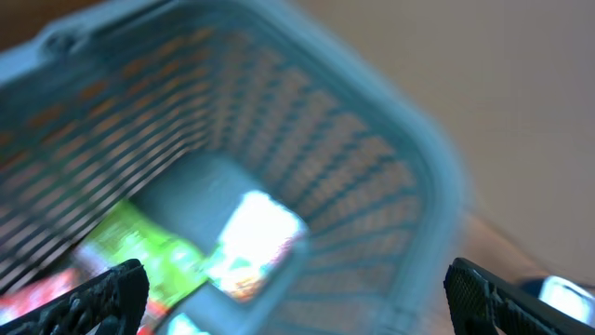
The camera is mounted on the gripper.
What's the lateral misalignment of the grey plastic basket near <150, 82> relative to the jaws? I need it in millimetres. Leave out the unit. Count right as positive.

-132

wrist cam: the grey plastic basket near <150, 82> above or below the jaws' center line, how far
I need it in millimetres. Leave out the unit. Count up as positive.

23

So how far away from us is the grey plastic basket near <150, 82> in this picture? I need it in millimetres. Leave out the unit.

268

